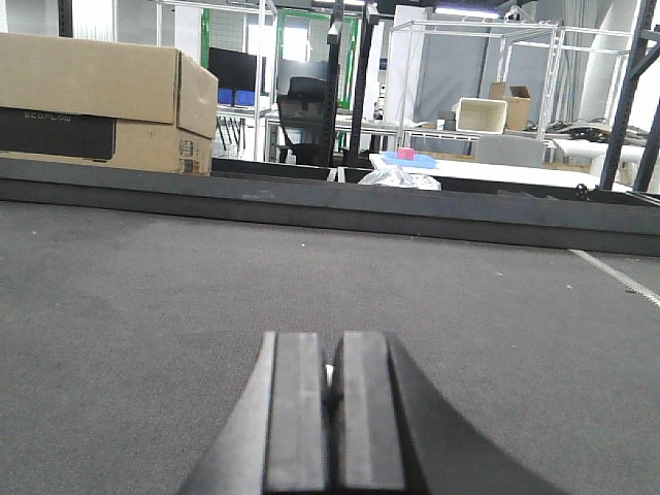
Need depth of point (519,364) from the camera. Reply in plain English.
It's 503 millimetres away.
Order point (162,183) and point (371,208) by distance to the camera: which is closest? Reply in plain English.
Going with point (162,183).
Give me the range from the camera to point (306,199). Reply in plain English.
Approximately 1096 millimetres.
